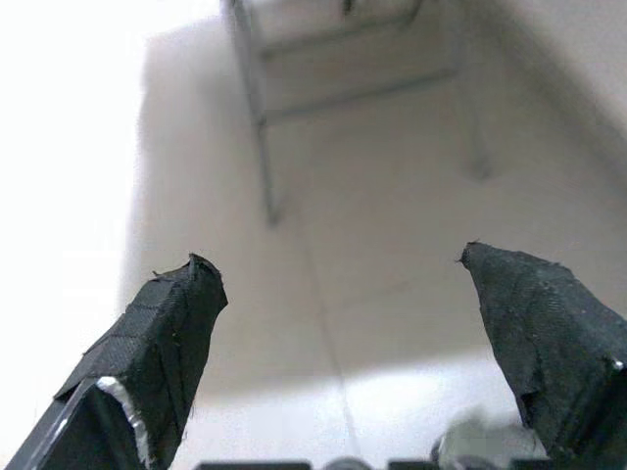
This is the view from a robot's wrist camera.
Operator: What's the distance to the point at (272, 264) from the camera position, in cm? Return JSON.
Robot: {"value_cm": 79.5}
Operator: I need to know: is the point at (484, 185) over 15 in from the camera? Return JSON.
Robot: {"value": true}
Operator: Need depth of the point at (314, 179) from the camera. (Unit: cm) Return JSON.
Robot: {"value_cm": 84.7}
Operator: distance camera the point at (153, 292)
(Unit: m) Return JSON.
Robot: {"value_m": 0.079}
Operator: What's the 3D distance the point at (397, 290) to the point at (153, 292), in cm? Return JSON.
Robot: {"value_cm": 69.9}
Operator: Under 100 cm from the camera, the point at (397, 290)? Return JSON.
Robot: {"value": true}
